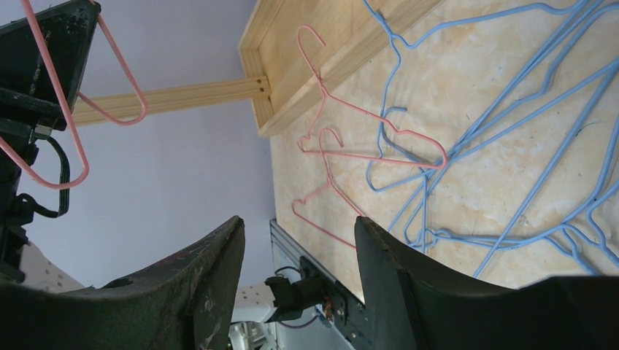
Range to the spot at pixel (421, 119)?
Somewhere near 39 centimeters.

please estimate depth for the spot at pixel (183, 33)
Close to 74 centimeters.

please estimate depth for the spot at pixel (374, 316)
I'd say 11 centimeters.

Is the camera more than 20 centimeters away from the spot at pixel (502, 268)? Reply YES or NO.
YES.

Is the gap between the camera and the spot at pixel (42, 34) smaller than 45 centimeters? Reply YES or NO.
YES.

